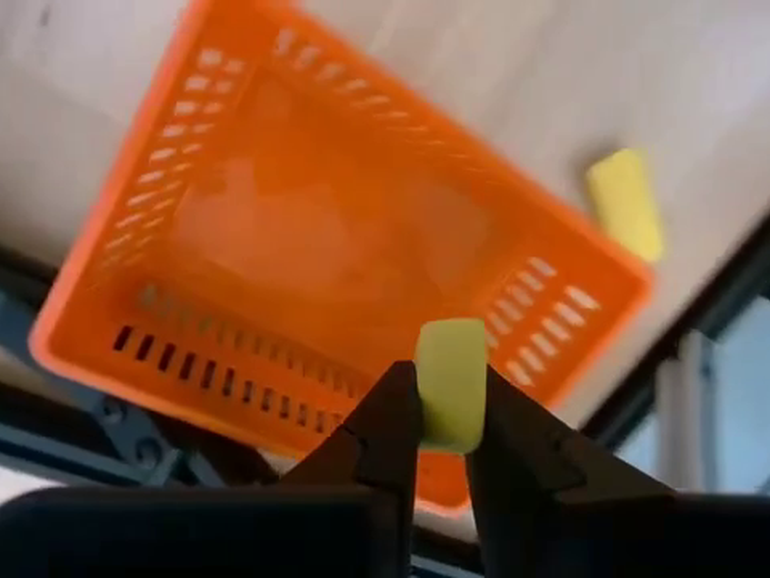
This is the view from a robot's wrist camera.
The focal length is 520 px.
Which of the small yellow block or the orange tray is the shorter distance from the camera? The small yellow block.
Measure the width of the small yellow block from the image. Best guess: 1.1 cm.
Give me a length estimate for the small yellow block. It's 2.2 cm long.
